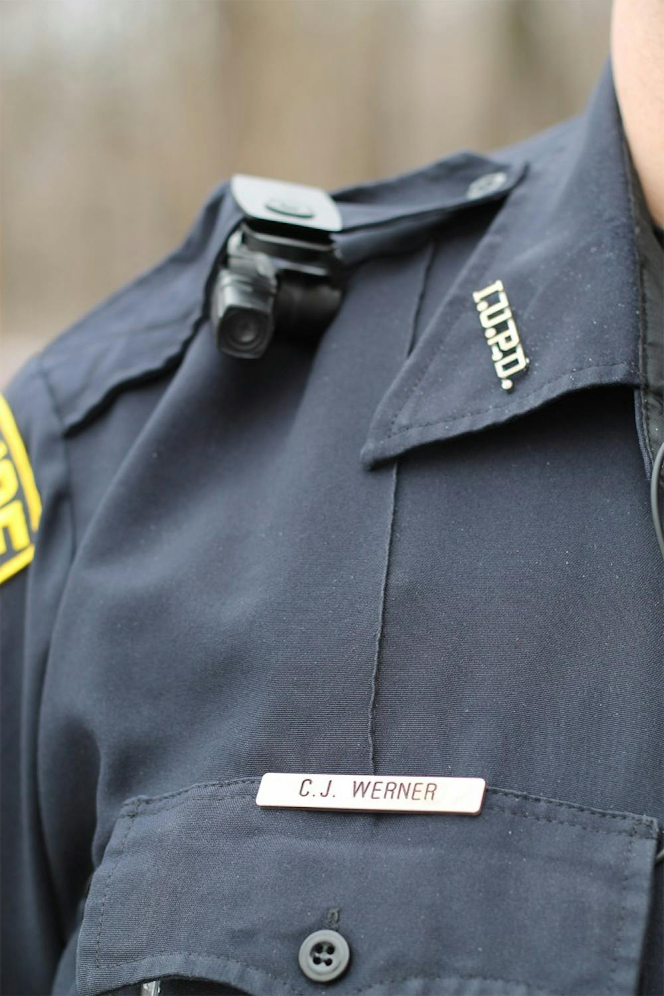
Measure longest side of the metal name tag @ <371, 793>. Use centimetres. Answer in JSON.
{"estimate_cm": 5.9}
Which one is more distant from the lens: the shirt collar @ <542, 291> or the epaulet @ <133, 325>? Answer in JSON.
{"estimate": "epaulet"}
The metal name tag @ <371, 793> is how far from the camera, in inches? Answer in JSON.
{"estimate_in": 17.8}
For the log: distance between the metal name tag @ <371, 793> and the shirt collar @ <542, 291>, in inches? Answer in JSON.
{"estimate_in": 6.1}
